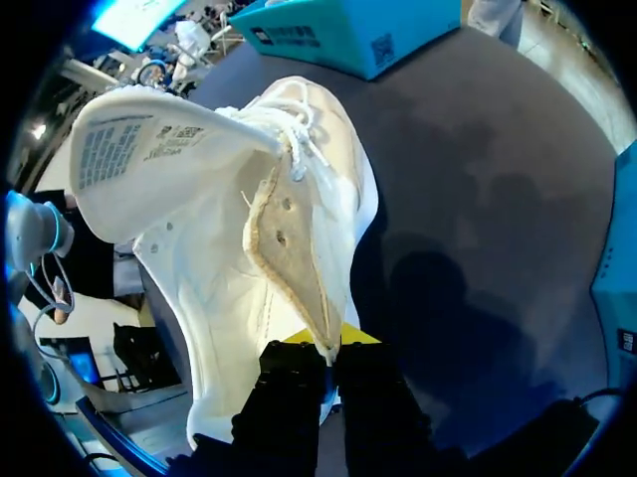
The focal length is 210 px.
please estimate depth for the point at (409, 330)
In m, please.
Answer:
Looks like 0.179m.
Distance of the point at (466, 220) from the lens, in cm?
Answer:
Approximately 17.1cm.
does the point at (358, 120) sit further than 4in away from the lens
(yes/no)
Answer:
yes
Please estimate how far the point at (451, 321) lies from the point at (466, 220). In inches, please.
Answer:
Looks like 3.9in.
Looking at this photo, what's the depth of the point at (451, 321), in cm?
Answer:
About 16.6cm.
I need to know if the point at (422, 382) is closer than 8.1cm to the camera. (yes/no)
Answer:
no
